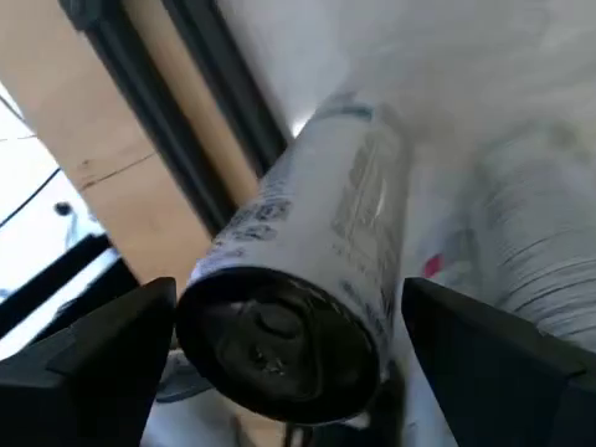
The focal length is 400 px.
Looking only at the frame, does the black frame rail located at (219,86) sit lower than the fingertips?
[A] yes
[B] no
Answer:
[B] no
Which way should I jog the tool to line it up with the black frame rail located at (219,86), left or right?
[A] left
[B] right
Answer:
[A] left
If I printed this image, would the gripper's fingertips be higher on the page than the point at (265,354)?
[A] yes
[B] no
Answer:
[A] yes
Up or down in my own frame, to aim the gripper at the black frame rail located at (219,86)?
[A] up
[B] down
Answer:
[A] up
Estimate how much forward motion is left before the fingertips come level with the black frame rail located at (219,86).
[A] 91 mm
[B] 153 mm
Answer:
[B] 153 mm
